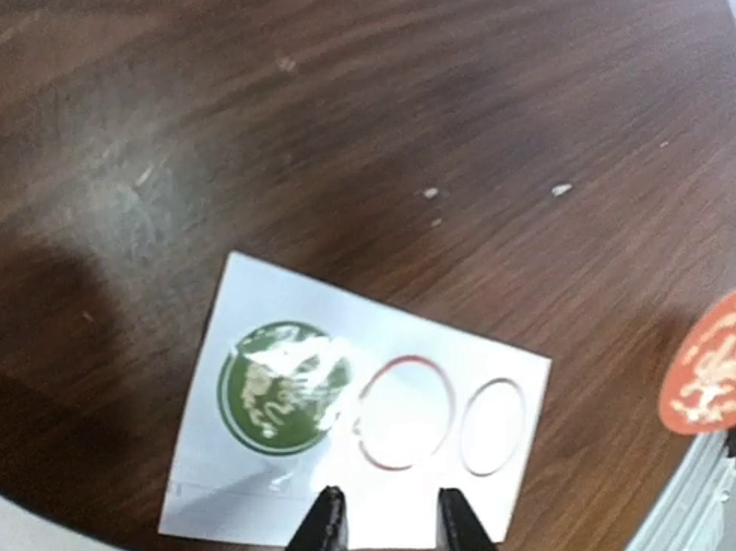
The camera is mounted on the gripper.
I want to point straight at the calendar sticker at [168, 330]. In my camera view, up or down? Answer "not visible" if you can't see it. not visible
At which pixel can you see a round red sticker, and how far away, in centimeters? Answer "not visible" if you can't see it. [730, 359], 6.6 centimeters
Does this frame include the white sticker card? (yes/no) Yes.
